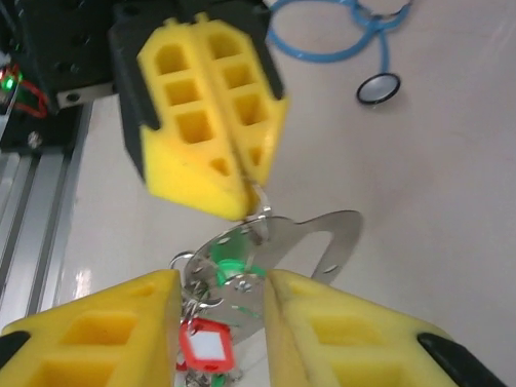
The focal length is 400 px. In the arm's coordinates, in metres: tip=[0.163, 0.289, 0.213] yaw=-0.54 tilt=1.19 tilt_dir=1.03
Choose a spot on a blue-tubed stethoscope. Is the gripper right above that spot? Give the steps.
Blue-tubed stethoscope: at (380, 88)
Where the gripper would land: below the picture
Gap right in the picture: about 0.163 m
Gap up in the picture: about 0.282 m
Picture right, in the arm's axes = (cos(yaw), sin(yaw)) = (cos(-0.54), sin(-0.54)) = (0.858, -0.514)
Picture up, in the arm's axes = (-sin(yaw), cos(yaw)) = (0.514, 0.858)
Move = gap right * picture right + gap up * picture up = 0.163 * (0.858, -0.514) + 0.282 * (0.514, 0.858) = (0.285, 0.158) m
Goal = tip + move = (0.163, 0.289) + (0.285, 0.158) = (0.448, 0.447) m
Distance to move = sqrt(0.285^2 + 0.158^2) = 0.326 m
Lined up (within 0.02 m)? 0.326 >= 0.02, so no
